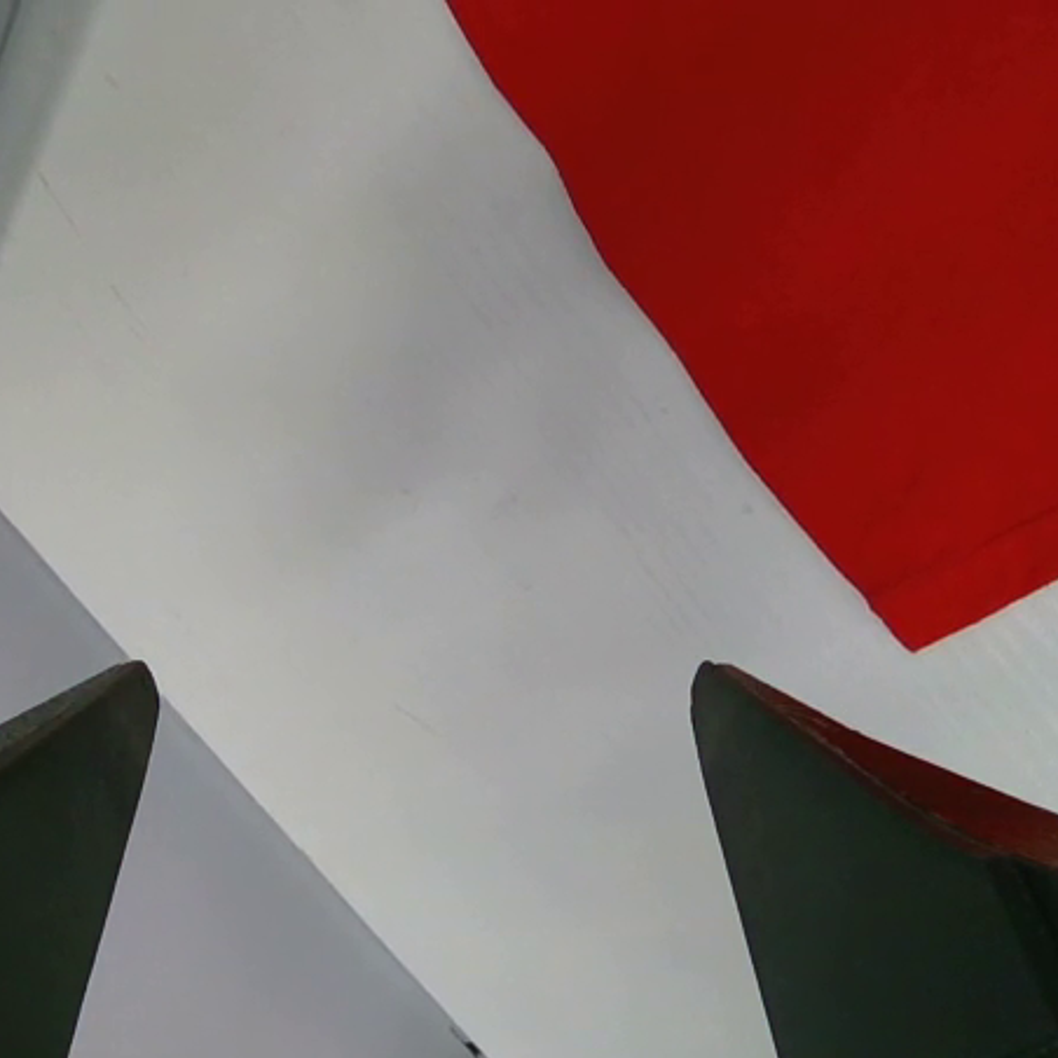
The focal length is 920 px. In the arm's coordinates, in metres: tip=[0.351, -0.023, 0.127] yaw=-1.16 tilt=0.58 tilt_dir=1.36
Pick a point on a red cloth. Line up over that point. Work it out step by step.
Red cloth: pixel (883, 216)
Going straight down, the gripper lands at: (633, 429)
Offset right in the picture ≈ 0.047 m
Offset up in the picture ≈ 0.057 m
Picture right, in the arm's axes = (cos(yaw), sin(yaw)) = (cos(-1.16), sin(-1.16)) = (0.399, -0.917)
Picture up, in the arm's axes = (-sin(yaw), cos(yaw)) = (0.917, 0.399)
Move = offset right × picture right + offset up × picture up = 0.047 × (0.399, -0.917) + 0.057 × (0.917, 0.399) = (0.071, -0.020) m
Target = tip + move = (0.351, -0.023) + (0.071, -0.020) = (0.422, -0.043) m
Length of the move = √(0.071² + (-0.020)²) = 0.074 m
Lined up to begin with (within 0.02 m)? 0.074 ≥ 0.02, so no
